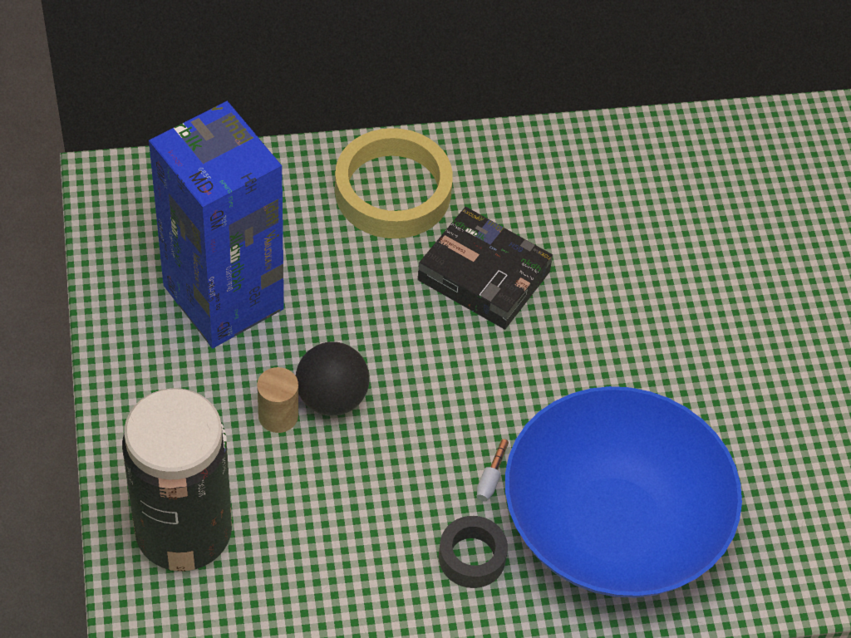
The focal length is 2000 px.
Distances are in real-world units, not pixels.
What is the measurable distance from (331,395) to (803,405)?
374 mm

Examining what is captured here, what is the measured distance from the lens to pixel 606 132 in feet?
5.637

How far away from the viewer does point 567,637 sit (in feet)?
4.768

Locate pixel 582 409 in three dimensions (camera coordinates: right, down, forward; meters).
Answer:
(0.118, 0.069, 1.515)

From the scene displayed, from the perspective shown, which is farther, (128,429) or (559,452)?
(559,452)

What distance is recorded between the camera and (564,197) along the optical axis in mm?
1677

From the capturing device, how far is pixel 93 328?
1580mm

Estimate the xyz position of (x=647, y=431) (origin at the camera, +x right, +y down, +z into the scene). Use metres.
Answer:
(0.169, 0.086, 1.523)

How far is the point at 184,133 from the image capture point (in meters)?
1.456

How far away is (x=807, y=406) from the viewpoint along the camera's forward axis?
1.574m

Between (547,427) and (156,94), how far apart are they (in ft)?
2.044

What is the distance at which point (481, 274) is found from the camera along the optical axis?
1596 millimetres

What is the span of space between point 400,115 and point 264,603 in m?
0.693

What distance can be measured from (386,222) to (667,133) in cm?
27.1

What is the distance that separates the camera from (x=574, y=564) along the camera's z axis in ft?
4.842

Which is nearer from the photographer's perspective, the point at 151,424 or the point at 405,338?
the point at 151,424

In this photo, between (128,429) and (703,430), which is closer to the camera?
(128,429)
